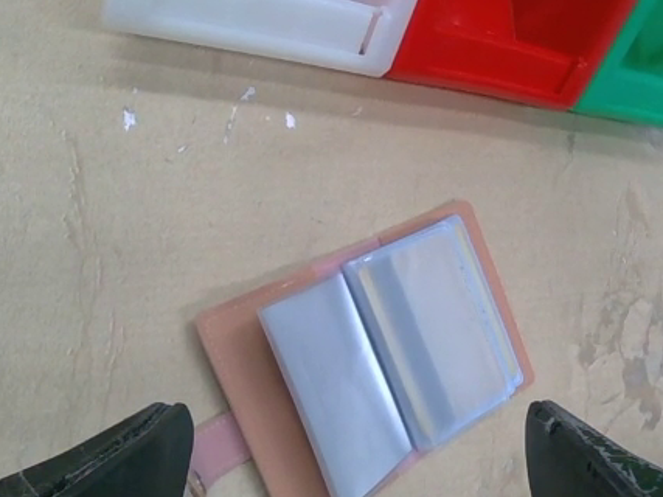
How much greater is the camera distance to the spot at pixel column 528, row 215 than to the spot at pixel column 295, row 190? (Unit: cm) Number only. 6.7
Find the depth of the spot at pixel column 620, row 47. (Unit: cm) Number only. 34.1
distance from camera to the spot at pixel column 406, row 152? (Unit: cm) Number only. 33.9
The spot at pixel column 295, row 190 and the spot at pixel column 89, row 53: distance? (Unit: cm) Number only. 9.7
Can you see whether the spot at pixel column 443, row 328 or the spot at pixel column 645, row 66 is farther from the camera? spot at pixel column 645, row 66
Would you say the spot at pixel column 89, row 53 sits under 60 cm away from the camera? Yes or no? Yes.
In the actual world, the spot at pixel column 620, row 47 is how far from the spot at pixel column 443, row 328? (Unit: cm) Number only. 17.3
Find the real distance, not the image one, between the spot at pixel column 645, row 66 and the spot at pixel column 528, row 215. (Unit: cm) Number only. 11.6
